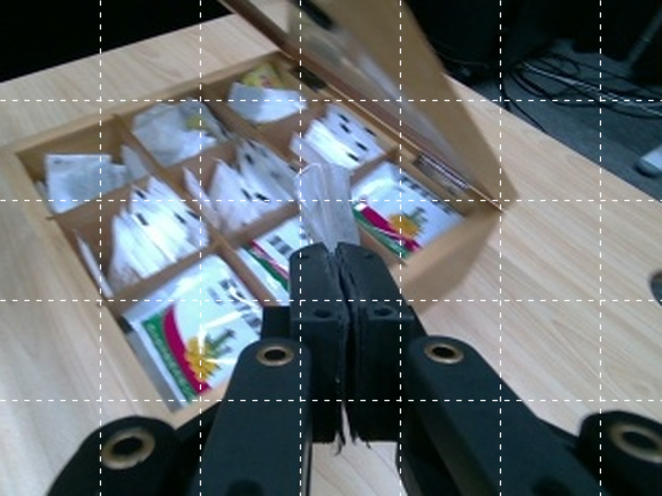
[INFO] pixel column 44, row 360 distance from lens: 26.1 cm
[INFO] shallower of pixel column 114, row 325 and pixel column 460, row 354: pixel column 460, row 354
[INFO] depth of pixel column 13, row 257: 30.3 cm
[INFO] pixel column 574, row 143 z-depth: 157.5 cm
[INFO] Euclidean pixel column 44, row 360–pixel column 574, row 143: 169.6 cm
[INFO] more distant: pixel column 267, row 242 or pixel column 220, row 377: pixel column 267, row 242
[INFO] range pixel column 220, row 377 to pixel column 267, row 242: 8.4 cm
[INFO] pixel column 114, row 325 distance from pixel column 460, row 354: 17.6 cm
